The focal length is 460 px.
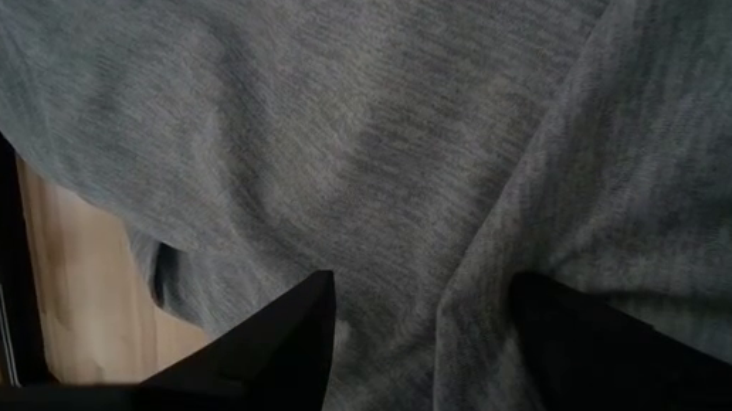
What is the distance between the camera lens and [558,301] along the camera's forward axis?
0.09 metres

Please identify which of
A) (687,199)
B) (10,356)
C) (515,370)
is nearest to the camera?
(687,199)

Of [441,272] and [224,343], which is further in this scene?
[441,272]

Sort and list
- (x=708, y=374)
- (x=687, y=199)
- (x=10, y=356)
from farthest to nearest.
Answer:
(x=10, y=356)
(x=687, y=199)
(x=708, y=374)

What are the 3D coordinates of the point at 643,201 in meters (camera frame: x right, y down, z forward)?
(0.053, -0.001, 0.084)

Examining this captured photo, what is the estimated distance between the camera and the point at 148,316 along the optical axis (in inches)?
9.62

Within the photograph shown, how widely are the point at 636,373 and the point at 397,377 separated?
0.07 metres

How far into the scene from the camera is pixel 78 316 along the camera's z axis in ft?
1.01

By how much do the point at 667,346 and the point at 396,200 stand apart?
6.7 centimetres

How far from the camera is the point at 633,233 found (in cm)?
8.7

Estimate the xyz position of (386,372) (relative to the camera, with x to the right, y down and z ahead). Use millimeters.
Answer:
(6, 46, 126)

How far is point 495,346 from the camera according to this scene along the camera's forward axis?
0.10 m

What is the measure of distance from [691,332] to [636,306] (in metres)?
0.01

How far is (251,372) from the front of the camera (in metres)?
0.06

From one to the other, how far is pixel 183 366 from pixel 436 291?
0.07 m

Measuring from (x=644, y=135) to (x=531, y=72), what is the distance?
26mm

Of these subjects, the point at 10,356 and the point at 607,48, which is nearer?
the point at 607,48

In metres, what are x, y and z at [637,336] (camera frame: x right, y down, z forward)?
(0.044, 0.021, 0.070)

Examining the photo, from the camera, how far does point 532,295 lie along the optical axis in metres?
0.10

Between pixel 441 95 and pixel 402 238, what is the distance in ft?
0.12

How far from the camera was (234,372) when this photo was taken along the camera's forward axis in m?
0.06

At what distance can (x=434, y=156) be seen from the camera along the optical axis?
4.28 inches

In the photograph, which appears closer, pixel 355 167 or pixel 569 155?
pixel 569 155
